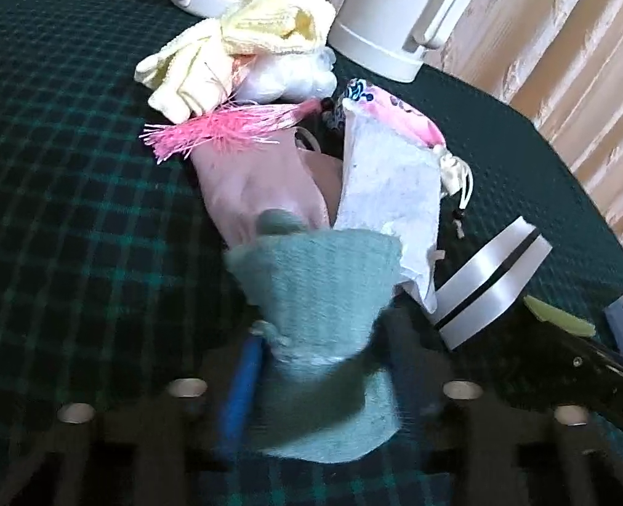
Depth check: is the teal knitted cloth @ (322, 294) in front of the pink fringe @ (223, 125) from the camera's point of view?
Yes.
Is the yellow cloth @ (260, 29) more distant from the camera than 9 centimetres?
Yes.
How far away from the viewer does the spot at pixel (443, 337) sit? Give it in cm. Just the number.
17.8
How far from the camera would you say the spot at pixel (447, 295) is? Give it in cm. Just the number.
17.0
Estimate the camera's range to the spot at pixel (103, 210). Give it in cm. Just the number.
14.9
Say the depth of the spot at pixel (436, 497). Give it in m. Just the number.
0.125
